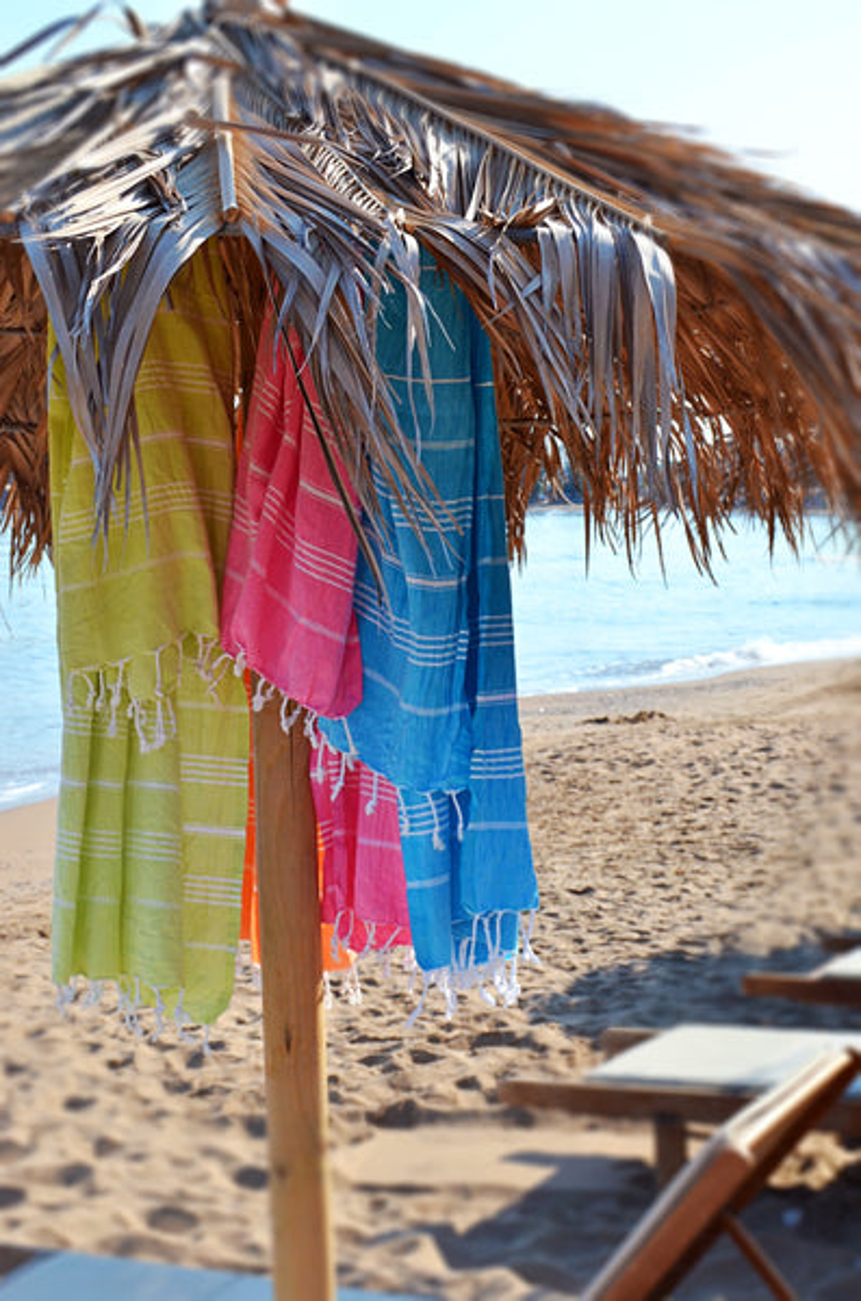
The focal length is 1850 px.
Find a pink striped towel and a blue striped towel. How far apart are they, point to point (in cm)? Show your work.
Pink striped towel: at (291, 547), depth ≈ 225.7 cm
Blue striped towel: at (450, 658), depth ≈ 226.9 cm
Difference across the image ≈ 23.5 cm
Depth difference = 226.9 − 225.7 = 1.2 cm
Total distance = √(difference across the image² + depth difference²) = √(23.5² + 1.2²) = 23.5 cm
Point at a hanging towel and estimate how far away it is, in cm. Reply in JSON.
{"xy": [155, 684], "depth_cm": 227.0}
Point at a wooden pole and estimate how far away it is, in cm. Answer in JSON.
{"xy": [293, 1013], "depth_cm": 233.9}
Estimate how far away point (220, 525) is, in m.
2.35
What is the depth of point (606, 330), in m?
2.19
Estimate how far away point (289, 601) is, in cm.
223.6
